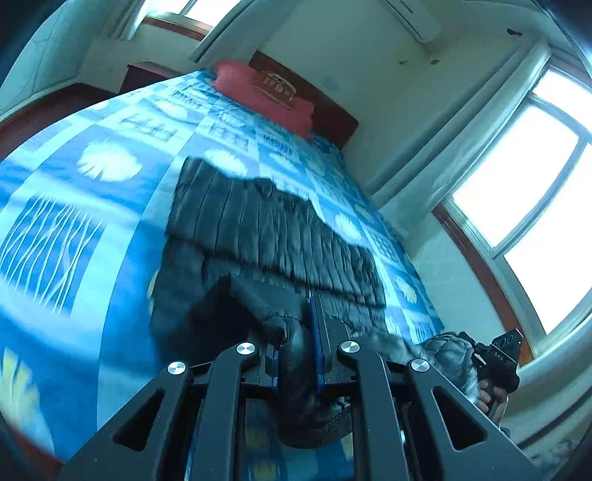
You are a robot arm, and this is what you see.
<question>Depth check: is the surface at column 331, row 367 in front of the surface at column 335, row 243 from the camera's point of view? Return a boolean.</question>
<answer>True</answer>
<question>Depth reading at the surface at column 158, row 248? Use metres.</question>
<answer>0.290 meters</answer>
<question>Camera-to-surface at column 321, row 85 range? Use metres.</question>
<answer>1.637 meters</answer>
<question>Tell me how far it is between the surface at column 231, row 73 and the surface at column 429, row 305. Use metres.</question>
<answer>1.839 meters</answer>
